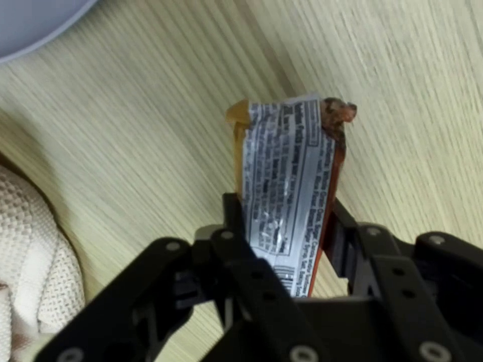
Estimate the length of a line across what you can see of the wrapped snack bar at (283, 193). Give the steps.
True size ≈ 3.9 cm
Endpoints: (235, 190), (334, 197)
Size in the image = sqrt((334 - 235)^2 + (197 - 190)^2) = 99 px
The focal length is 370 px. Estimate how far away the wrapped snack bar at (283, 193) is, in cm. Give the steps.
Depth = focal length * true size / size in the image = 370 * 3.9 / 99 = 14.6 cm
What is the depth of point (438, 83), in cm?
18.9
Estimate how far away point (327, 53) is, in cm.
18.3
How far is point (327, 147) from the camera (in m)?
0.134
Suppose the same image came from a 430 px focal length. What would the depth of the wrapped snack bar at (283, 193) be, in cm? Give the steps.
Depth = focal length * true size / size in the image = 430 * 3.9 / 99 = 16.9 cm
